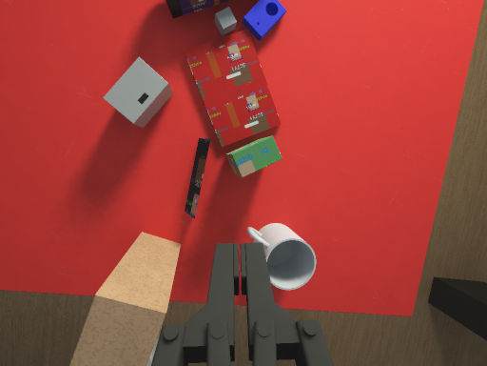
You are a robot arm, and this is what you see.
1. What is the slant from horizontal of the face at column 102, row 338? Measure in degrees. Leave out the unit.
0
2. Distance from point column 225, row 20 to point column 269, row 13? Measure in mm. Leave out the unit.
89
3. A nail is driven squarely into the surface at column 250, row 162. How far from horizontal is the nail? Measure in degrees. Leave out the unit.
90
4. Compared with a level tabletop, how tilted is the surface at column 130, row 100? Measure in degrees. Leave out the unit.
0
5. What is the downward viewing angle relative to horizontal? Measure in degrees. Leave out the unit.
79
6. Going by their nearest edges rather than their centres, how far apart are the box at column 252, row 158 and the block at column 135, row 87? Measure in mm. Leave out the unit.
139
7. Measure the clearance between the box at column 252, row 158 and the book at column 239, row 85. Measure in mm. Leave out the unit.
11
